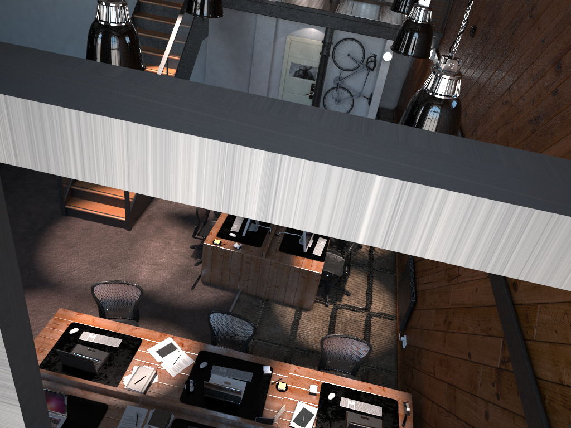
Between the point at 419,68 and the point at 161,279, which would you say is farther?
the point at 419,68

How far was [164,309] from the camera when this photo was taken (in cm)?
692

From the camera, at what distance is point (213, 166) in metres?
0.36

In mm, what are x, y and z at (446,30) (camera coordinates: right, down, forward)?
(2948, -3345, 9029)

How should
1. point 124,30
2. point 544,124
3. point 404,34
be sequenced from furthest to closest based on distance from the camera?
point 404,34
point 544,124
point 124,30

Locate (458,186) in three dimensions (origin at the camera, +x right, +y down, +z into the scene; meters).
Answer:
(0.12, -0.02, 0.35)

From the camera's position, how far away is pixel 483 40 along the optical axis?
6245 millimetres

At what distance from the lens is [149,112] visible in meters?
0.37

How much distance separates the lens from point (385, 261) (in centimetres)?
858

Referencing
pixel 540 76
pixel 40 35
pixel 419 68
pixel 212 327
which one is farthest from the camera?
pixel 40 35

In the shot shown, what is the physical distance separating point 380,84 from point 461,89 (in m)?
4.23

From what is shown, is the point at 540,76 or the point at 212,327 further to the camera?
the point at 212,327

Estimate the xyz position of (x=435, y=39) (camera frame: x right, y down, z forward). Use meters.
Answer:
(2.90, -3.37, 9.54)

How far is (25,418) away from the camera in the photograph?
26.0 inches

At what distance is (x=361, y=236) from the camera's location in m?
0.37

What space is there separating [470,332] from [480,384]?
1.90ft

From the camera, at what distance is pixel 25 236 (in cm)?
776

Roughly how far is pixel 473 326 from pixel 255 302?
11.9 feet

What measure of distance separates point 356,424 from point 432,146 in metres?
4.81

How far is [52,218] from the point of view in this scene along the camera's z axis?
820 cm

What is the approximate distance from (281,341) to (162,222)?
3173mm

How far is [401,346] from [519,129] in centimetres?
368

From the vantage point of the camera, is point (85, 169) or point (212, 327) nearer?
point (85, 169)
